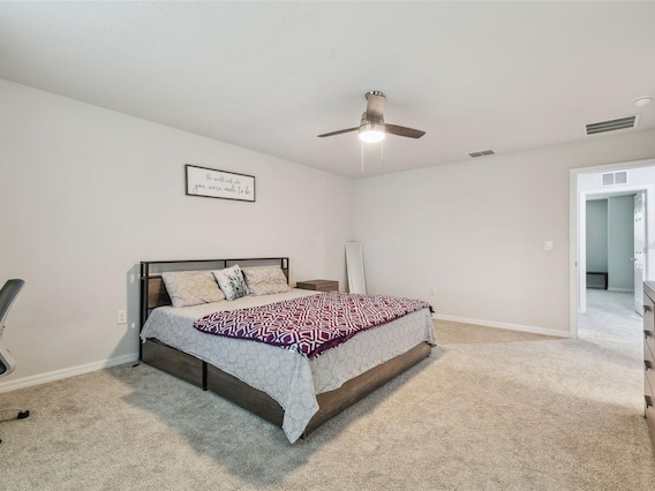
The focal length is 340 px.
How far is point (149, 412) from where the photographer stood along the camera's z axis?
7.71ft

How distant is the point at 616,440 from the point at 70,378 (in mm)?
4108

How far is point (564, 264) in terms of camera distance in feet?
14.7

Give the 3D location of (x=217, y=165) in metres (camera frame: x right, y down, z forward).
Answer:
(-1.38, -1.00, 4.14)

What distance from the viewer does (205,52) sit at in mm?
2254

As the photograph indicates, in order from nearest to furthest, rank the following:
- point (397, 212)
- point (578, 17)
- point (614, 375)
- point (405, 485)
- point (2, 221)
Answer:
1. point (405, 485)
2. point (578, 17)
3. point (2, 221)
4. point (614, 375)
5. point (397, 212)

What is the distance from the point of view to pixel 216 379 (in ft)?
8.49

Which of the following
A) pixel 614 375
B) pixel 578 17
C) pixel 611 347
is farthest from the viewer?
pixel 611 347

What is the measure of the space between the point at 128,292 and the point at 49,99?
1.87m

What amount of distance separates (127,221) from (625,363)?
204 inches

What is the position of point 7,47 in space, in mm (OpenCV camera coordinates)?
(-2166, -1337, 2176)

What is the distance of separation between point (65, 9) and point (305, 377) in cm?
251

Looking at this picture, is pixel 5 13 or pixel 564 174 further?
pixel 564 174

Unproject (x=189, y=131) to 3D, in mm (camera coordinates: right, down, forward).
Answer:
(-1597, -1311, 3812)

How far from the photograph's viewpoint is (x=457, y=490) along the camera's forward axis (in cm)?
168

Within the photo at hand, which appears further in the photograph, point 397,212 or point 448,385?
point 397,212

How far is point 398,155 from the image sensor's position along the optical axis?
488cm

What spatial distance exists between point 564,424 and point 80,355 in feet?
12.9

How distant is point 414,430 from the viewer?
2.21 metres

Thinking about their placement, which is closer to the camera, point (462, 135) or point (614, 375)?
point (614, 375)

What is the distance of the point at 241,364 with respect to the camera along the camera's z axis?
91.7 inches

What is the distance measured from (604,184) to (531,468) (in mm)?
5911

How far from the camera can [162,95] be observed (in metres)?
2.88
